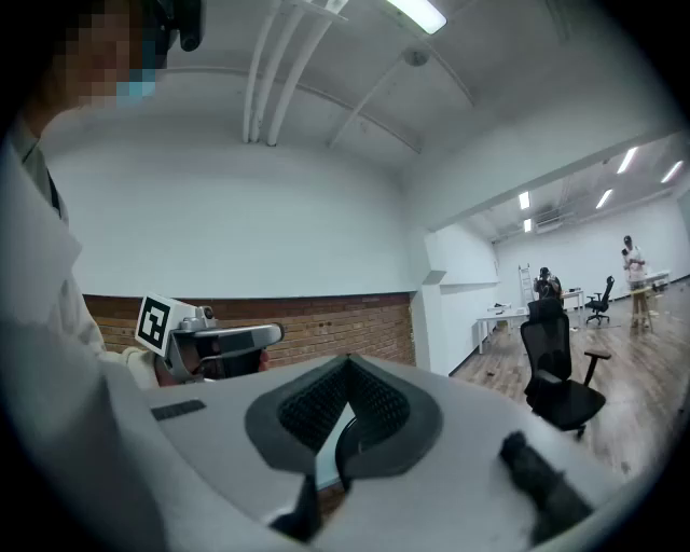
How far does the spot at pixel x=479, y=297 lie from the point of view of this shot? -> About 343 centimetres.
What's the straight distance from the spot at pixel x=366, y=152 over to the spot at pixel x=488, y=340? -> Roughly 500 centimetres.
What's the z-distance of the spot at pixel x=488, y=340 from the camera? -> Roughly 328 centimetres.
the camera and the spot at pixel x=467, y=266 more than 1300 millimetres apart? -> yes
